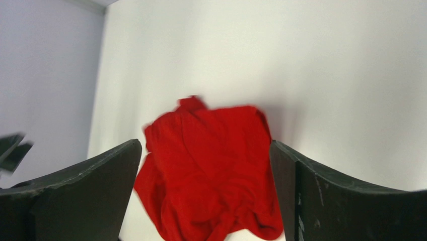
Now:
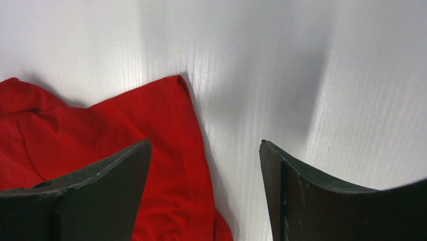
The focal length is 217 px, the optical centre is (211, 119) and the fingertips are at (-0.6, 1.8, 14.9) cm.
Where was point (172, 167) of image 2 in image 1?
[255, 158]
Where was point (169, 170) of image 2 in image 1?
[253, 159]
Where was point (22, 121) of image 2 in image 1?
[183, 116]
